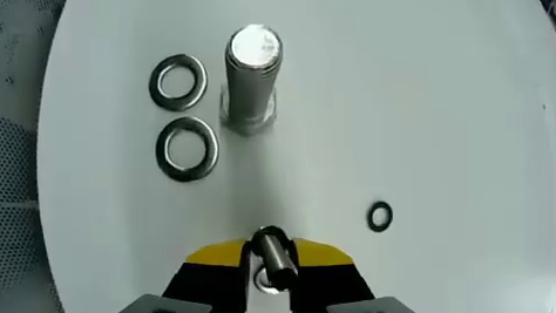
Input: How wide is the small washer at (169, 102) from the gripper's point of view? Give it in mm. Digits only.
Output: 37
